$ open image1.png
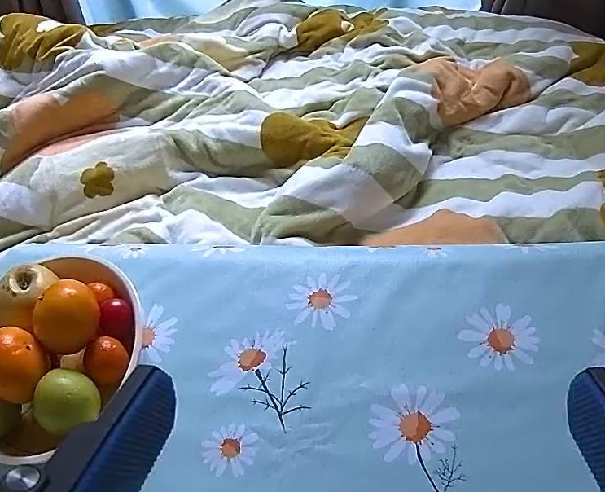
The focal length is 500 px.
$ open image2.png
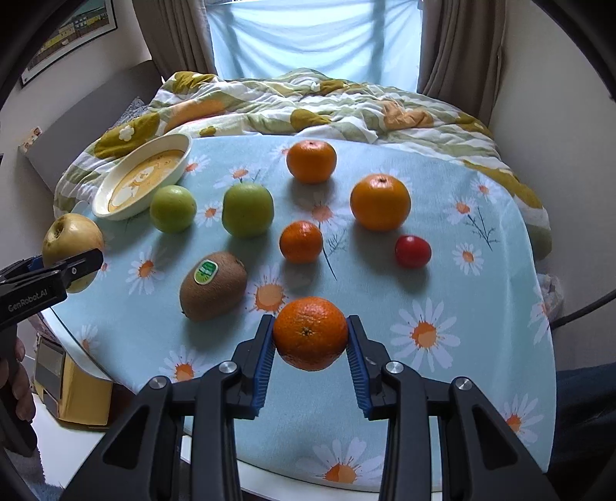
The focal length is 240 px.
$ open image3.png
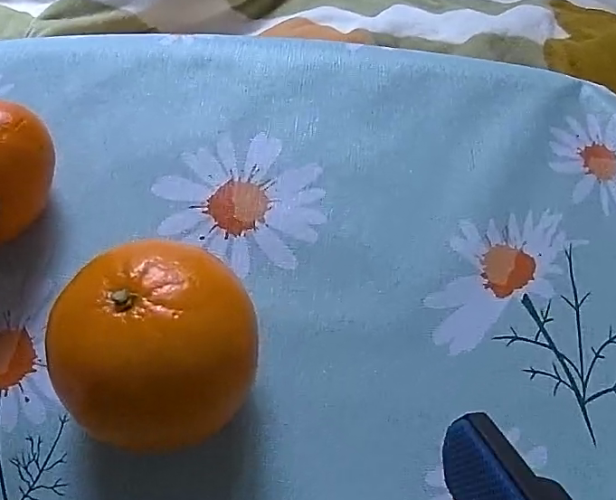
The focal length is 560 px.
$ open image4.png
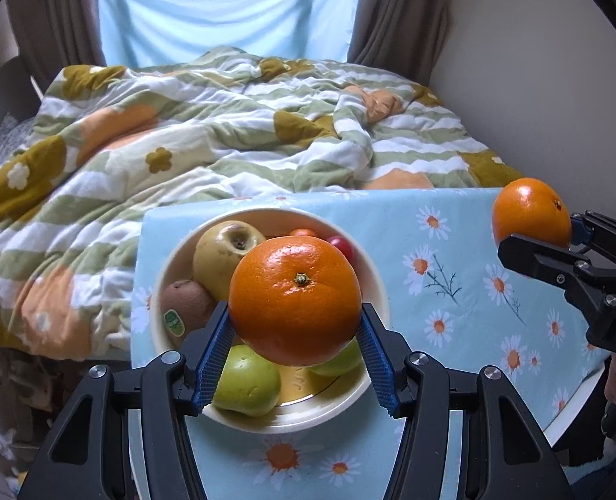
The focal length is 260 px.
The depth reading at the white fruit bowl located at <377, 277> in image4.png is 227mm.
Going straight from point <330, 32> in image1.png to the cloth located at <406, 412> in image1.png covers 993mm.
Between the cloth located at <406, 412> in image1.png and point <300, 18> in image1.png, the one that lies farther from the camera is point <300, 18> in image1.png.
